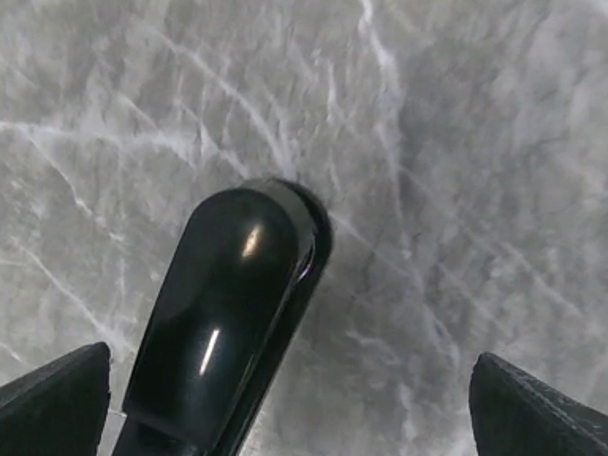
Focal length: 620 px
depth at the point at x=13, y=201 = 0.208 m.
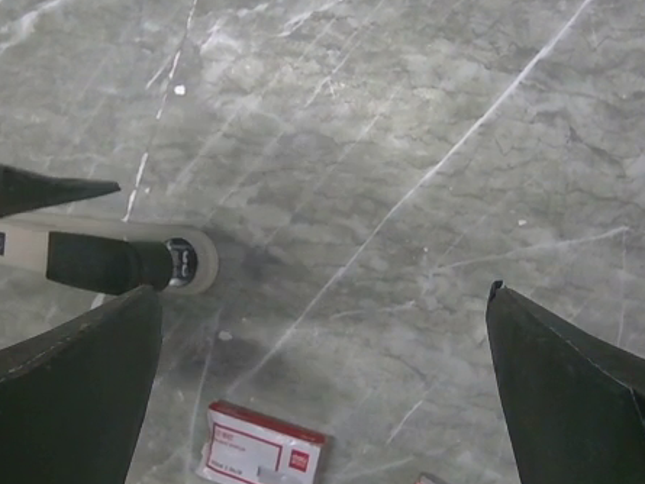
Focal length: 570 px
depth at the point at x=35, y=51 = 0.360 m.
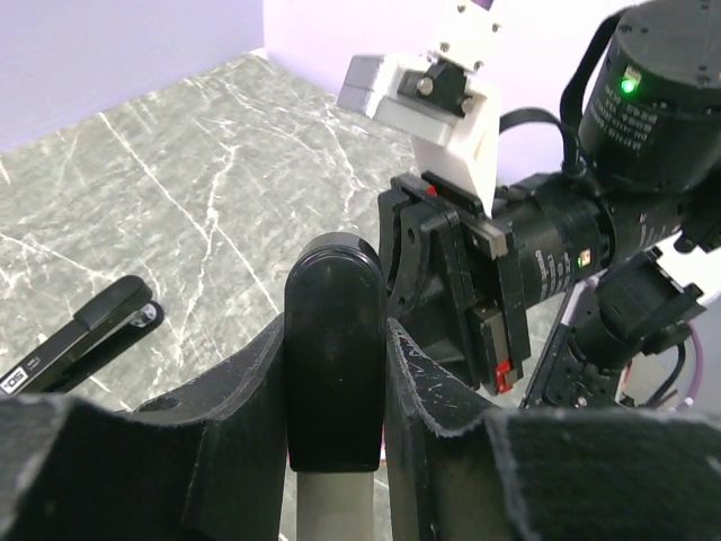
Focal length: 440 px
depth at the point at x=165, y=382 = 0.415 m.
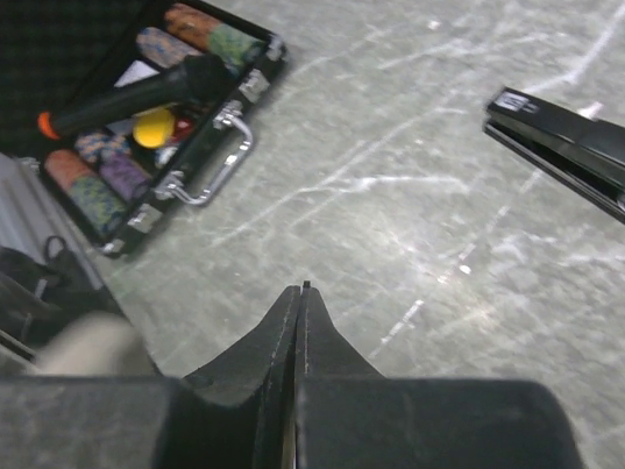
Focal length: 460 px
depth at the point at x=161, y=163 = 0.504 m.
